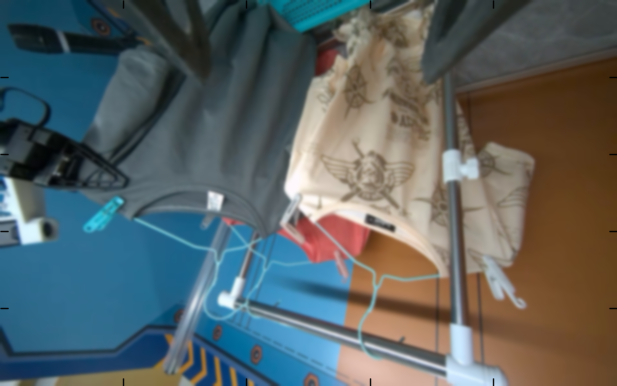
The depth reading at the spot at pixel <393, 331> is 479 mm.
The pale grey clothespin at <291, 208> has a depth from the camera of 362 mm.
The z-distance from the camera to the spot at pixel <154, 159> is 342 mm.
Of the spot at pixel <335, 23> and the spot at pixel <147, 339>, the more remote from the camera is the spot at pixel <147, 339>.
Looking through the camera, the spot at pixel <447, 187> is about 331 mm away.
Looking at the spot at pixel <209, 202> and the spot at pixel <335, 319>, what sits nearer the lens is the spot at pixel <209, 202>.
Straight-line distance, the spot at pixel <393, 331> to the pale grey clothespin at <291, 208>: 357 mm.
